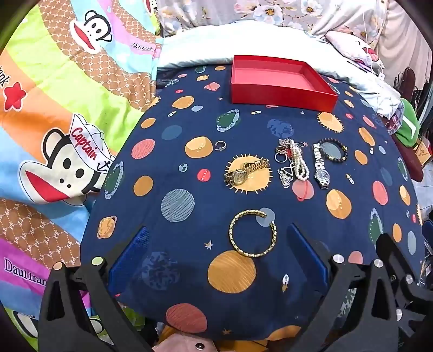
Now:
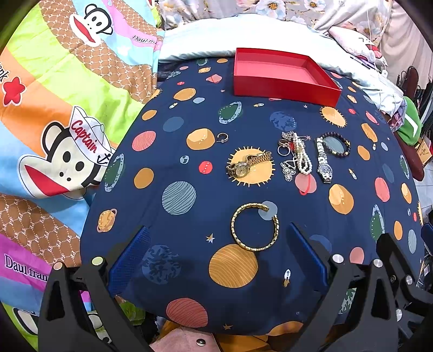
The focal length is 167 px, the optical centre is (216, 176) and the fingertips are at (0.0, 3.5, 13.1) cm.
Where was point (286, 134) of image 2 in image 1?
[283, 141]
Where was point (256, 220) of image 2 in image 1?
[254, 227]
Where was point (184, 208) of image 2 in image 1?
[183, 215]
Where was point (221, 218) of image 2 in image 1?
[219, 225]
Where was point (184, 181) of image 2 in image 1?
[183, 189]
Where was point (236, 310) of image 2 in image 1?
[235, 315]
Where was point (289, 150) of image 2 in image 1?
[286, 157]
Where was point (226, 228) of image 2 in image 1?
[224, 235]
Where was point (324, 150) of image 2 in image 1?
[321, 156]
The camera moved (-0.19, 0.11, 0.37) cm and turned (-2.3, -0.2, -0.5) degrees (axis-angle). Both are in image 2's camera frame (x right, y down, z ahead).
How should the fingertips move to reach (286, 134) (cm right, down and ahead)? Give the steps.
Match in image 1: (283, 141)
Lens distortion: small
Corrected for the turn = (283, 141) rotated by (2.3, 0.2, 0.5) degrees = (285, 134)
Shift in x = 285 - 286 = -1 px, too small to triangulate
Depth: about 25.3 cm
Right of the camera: about 11.5 cm
Down from the camera: about -6.9 cm
From the fingertips = (right, down, depth) - fingertips = (11.5, -6.9, 25.3) - (0.0, 3.5, 13.1) = (11.5, -10.4, 12.2) cm
If I closed now, would that point be between the fingertips? no
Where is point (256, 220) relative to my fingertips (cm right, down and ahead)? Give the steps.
Match in image 1: (254, 227)
Lens distortion: small
Corrected for the turn = (254, 227) rotated by (2.3, 0.2, 0.5) degrees = (254, 220)
Shift in x = 254 - 256 = -2 px, too small to triangulate
Depth: about 19.4 cm
Right of the camera: about 4.9 cm
Down from the camera: about 5.4 cm
From the fingertips = (right, down, depth) - fingertips = (4.9, 5.4, 19.4) - (0.0, 3.5, 13.1) = (4.9, 1.9, 6.3) cm
If I closed now, would that point be between the fingertips? no
